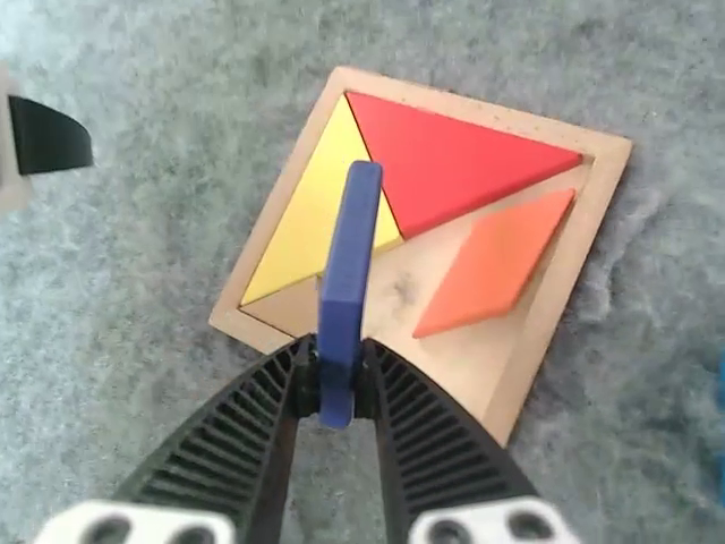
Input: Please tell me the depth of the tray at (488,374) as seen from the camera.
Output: 17.7 cm
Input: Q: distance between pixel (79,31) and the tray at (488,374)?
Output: 28.3 cm
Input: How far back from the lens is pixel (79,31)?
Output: 28.2 cm
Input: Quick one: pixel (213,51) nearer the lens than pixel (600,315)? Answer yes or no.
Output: no
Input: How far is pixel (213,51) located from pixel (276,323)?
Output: 14.4 cm
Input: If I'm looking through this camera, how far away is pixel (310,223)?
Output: 20.2 cm
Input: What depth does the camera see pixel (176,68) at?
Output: 25.4 cm
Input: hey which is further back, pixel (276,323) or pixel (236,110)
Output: pixel (236,110)
